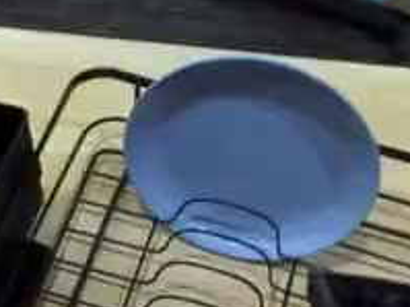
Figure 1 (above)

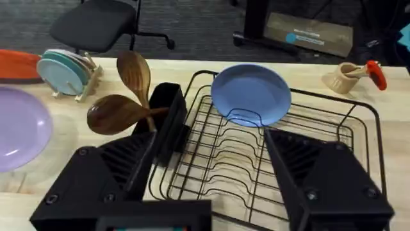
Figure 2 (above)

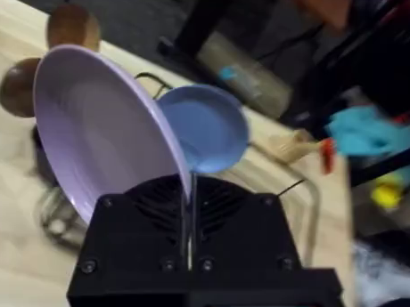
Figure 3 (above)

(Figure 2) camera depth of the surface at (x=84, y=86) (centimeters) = 63.6
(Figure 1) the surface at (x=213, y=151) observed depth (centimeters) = 54.8
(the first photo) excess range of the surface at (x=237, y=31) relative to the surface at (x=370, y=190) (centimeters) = 150.5
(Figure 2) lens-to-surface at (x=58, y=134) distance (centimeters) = 59.2
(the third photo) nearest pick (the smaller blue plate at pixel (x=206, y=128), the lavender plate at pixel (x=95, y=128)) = lavender plate
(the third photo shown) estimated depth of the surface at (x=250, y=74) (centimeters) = 213.6
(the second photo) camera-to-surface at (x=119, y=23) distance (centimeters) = 149.5
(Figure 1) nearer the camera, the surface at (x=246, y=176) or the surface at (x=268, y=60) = surface at (x=268, y=60)
